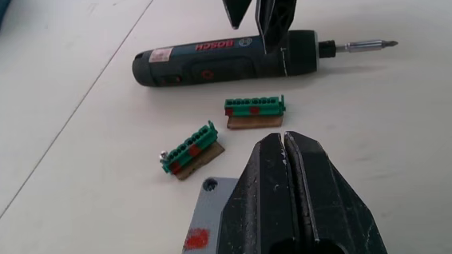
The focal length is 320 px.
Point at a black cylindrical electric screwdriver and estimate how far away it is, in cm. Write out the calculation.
Position in the image: (233, 58)
Opposite edges: (134, 73), (385, 41)
Apparent size = √((385 - 134)² + (73 - 41)²) = 253 px
Actual size ≈ 21.7 cm
Distance from the camera = focal length · actual size / apparent size = 320 · 21.7 / 253 = 27.4 cm
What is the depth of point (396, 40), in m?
0.270
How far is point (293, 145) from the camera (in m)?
0.082
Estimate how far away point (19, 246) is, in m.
0.200
